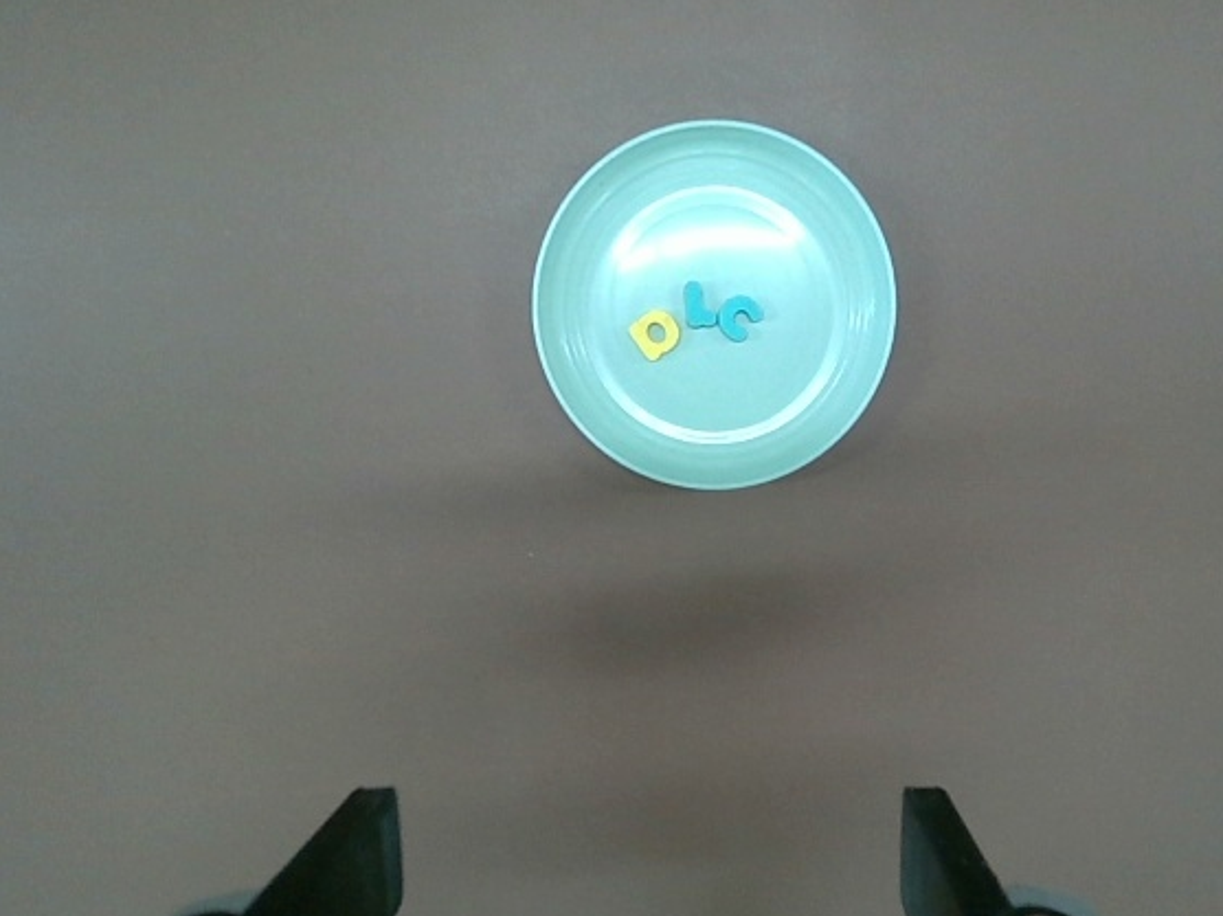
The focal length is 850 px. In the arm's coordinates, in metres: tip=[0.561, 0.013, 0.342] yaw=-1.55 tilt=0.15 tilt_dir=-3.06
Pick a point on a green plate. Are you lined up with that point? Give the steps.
Green plate: pixel (712, 425)
Where the gripper would land: (683, 458)
Offset right in the picture ~ 0.017 m
Offset up in the picture ~ 0.017 m
Picture right, in the arm's axes = (cos(yaw), sin(yaw)) = (cos(-1.55), sin(-1.55)) = (0.021, -1.000)
Picture up, in the arm's axes = (-sin(yaw), cos(yaw)) = (1.000, 0.021)
Move = offset right * picture right + offset up * picture up = 0.017 * (0.021, -1.000) + 0.017 * (1.000, 0.021) = (0.017, -0.017) m
Goal = tip + move = (0.561, 0.013) + (0.017, -0.017) = (0.578, -0.004) m
Length of the move = sqrt(0.017**2 + (-0.017)**2) = 0.024 m
Lined up (within 0.02 m)? 0.024 >= 0.02, so no
